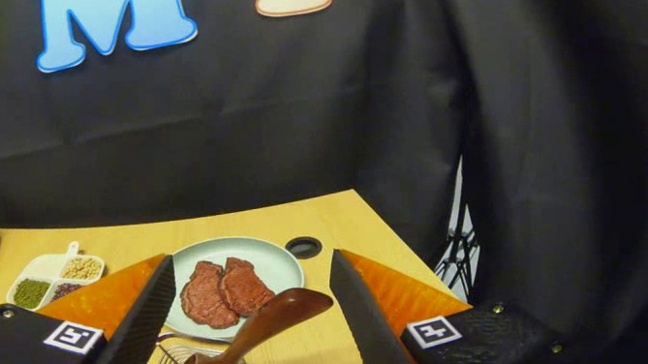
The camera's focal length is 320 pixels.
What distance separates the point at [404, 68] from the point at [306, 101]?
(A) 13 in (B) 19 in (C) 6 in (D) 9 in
(D)
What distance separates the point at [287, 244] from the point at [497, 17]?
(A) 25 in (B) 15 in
(A)
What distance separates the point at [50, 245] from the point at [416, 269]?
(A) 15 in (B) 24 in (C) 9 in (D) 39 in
(B)
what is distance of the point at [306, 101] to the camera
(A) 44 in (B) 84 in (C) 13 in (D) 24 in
(D)
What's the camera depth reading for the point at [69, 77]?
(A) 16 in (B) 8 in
(A)
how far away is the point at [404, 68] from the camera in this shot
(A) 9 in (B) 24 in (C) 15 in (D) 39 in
(B)
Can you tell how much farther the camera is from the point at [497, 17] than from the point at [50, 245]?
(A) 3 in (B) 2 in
(A)
